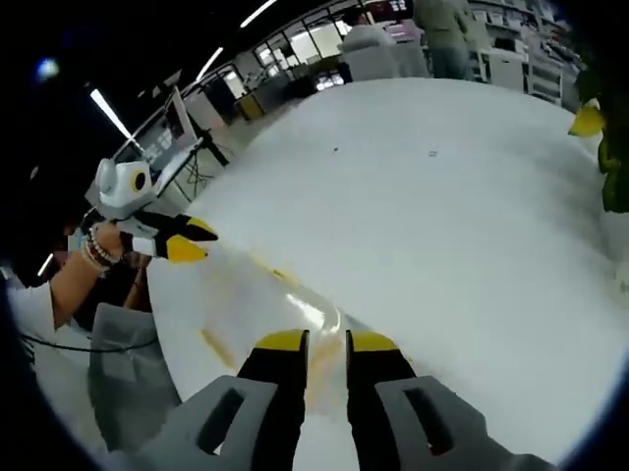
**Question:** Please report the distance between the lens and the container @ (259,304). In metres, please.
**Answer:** Looks like 0.278 m.

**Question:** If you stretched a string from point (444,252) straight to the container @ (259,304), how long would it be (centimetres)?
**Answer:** Around 25.4 cm.

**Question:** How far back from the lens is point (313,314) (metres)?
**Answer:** 0.240 m from the camera.

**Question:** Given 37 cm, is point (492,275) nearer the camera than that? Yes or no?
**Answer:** Yes

